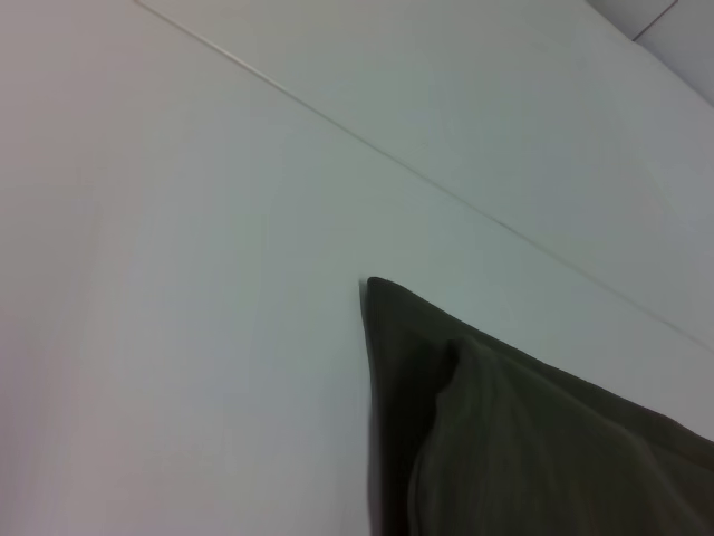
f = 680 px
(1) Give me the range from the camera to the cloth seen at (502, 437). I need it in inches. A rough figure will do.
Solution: It's about 10 in away.
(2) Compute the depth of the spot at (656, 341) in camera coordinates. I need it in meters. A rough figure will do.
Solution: 0.42 m or so.
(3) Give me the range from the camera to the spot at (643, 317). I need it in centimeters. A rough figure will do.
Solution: That's 43 cm.
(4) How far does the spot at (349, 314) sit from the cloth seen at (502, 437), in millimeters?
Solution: Around 76 mm.
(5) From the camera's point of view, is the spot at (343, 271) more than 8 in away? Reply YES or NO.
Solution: YES.
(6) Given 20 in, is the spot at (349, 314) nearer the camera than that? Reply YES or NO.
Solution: YES.
